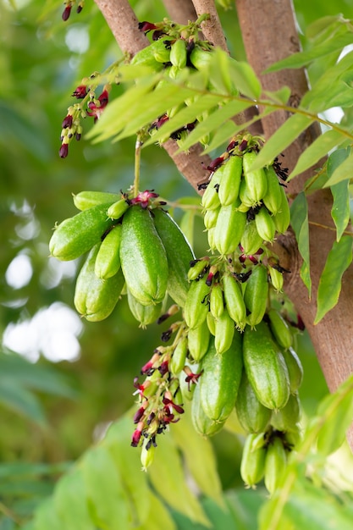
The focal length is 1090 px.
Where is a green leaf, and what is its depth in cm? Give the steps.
Position in the image: (302, 235)
Edges: (298, 194), (309, 297)
Size in pixels = √((309 - 298)² + (297 - 194)²) = 104 px
True size ≈ 6.3 cm
Distance = focal length × true size / size in pixels = 1090 × 6.3 / 104 = 66.0 cm
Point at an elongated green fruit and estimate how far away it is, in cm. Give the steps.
Position in the image: (143, 256)
Edges: (134, 206), (151, 303)
Size in pixels = √((151 - 134)² + (303 - 206)²) = 98 px
True size ≈ 6.0 cm
Distance = focal length × true size / size in pixels = 1090 × 6.0 / 98 = 66.7 cm
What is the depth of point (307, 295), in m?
0.70
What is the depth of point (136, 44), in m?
0.68
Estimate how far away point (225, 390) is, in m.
0.67
